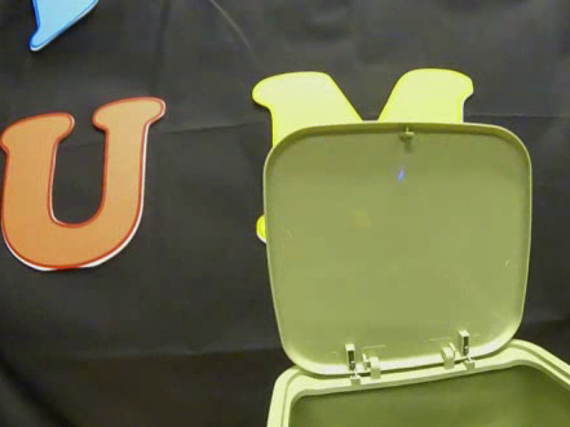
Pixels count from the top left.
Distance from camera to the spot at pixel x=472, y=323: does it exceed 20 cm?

yes

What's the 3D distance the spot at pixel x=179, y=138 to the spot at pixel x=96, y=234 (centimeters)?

18.9 cm

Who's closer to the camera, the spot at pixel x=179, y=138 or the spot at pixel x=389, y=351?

the spot at pixel x=389, y=351

